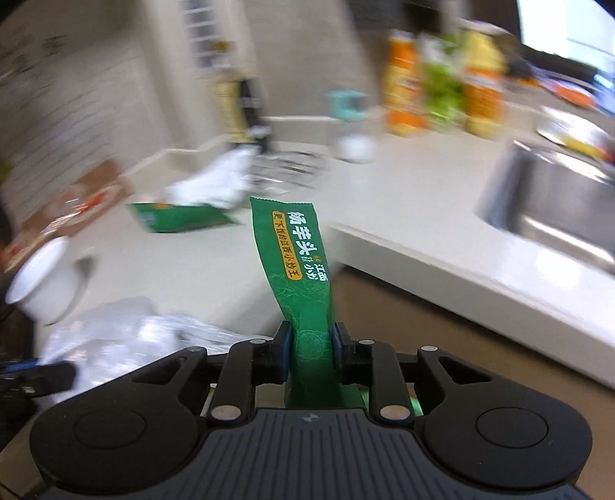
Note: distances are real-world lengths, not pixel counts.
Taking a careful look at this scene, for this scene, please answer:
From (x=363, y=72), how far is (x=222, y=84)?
10.47 inches

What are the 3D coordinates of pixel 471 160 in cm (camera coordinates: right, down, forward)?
(26.7, -16.8, 40.3)

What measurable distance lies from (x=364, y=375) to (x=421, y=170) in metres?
0.386

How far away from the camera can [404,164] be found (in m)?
0.424

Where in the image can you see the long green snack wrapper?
(298, 265)

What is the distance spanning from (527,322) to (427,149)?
1.203 feet

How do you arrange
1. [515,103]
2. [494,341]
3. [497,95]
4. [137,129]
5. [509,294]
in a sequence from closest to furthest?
[509,294], [494,341], [497,95], [515,103], [137,129]

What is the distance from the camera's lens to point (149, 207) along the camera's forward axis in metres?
0.423

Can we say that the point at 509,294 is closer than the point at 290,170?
Yes

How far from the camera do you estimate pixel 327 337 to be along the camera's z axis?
12.2cm

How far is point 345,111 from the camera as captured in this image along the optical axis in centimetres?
40.1

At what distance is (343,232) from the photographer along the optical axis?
0.313 m

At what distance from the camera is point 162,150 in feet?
2.143

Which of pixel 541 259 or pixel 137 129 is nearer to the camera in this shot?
pixel 541 259

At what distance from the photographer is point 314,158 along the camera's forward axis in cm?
50.7

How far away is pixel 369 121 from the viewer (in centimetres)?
47.9

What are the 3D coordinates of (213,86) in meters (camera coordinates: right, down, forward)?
(-0.206, -0.373, 0.503)

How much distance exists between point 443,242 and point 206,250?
28.3 centimetres
